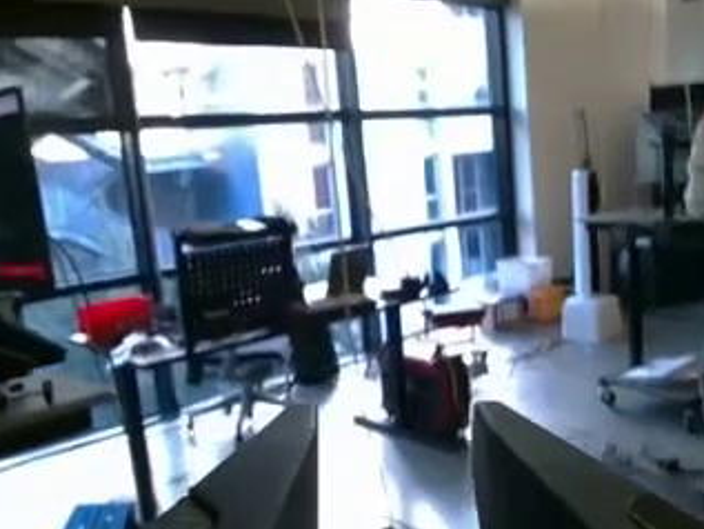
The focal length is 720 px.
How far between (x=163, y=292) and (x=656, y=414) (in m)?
2.647

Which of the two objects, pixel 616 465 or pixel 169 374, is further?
pixel 169 374

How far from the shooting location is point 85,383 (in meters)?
1.263

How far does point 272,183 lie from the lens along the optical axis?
14.728 feet

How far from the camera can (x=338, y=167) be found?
4801 mm

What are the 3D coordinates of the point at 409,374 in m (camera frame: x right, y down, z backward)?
(0.283, 0.545, -3.540)

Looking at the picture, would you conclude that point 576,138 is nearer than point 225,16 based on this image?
No

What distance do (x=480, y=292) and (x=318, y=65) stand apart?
2.109 m

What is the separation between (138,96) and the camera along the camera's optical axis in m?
3.941

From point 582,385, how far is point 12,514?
2.919m

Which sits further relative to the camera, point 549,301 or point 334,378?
point 549,301

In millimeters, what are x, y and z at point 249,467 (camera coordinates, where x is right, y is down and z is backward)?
(-11, 22, -78)

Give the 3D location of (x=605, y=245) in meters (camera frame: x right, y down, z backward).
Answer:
(1.737, -0.124, -5.008)

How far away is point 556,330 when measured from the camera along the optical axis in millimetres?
5211

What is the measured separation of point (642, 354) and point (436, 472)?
144.7cm

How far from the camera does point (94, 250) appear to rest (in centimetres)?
380.9

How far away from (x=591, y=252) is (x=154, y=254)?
293.7 centimetres

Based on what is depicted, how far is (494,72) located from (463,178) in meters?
0.857

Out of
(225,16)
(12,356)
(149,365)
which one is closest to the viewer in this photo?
(12,356)

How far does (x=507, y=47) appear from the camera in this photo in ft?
18.039

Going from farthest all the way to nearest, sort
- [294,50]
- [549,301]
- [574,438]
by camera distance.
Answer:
[549,301] > [294,50] > [574,438]

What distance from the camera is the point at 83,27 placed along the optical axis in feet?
12.269

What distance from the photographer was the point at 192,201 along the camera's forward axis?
4.156 meters
